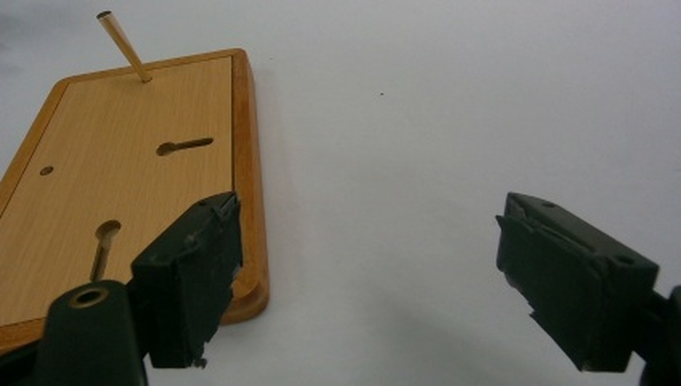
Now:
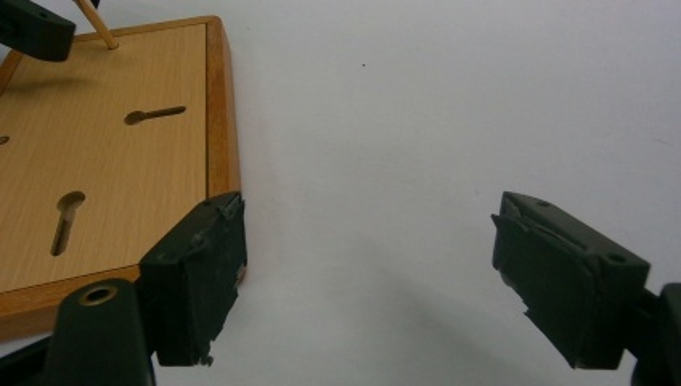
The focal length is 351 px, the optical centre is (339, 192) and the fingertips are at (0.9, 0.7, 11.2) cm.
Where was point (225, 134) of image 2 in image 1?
[250, 164]
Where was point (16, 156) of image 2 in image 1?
[59, 186]
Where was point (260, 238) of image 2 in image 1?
[282, 267]
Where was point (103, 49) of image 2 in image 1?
[137, 82]
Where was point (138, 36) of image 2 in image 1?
[169, 69]
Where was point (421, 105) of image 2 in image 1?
[436, 128]
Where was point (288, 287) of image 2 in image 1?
[308, 315]
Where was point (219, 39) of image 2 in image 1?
[244, 71]
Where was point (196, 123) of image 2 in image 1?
[223, 153]
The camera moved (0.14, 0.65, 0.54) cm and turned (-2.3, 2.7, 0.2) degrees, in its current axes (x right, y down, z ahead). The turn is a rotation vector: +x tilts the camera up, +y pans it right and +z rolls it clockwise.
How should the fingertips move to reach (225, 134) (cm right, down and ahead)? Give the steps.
Same point in image 1: (250, 164)
Lens distortion: small
Without the rotation = (250, 164) rotated by (2.3, -2.7, -0.2) degrees = (232, 150)
Disparity in y = 150 − 134 = 16 px
Pixels from centre = 150 − 192 = -42 px
Depth = (focal length × move down − pixels from centre × move ahead) ÷ disparity = (351 × 0.65 − (-42) × 0.54) ÷ 16 = (228.15 − (-22.68)) ÷ 16 = 250.83 ÷ 16 = 15.7 cm
Right of the camera = (x − centre x) × depth ÷ focal length = (225 − 339) × 15.7 ÷ 351 = -5.1 cm
Down from the camera = (y − centre y) × depth ÷ focal length = (134 − 192) × 15.7 ÷ 351 = -2.6 cm
From the fingertips = (right, down, depth) − fingertips = (-5.1, -2.6, 15.7) − (0.9, 0.7, 11.2) = (-6.0, -3.3, 4.5) cm
Between the fingers? no
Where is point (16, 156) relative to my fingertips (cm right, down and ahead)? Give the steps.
Same point in image 1: (59, 186)
Lens distortion: small
Without the rotation = (59, 186) rotated by (2.3, -2.7, -0.2) degrees = (30, 172)
Disparity in y = 172 − 156 = 16 px
Pixels from centre = 172 − 192 = -20 px
Depth = (focal length × move down − pixels from centre × move ahead) ÷ disparity = (351 × 0.65 − (-20) × 0.54) ÷ 16 = (228.15 − (-10.8)) ÷ 16 = 238.95 ÷ 16 = 14.9 cm
Right of the camera ≈ -13.9 cm
Down from the camera ≈ -1.5 cm
From the fingertips = (right, down, depth) − fingertips = (-13.9, -1.5, 14.9) − (0.9, 0.7, 11.2) = (-14.8, -2.2, 3.7) cm
Between the fingers? no
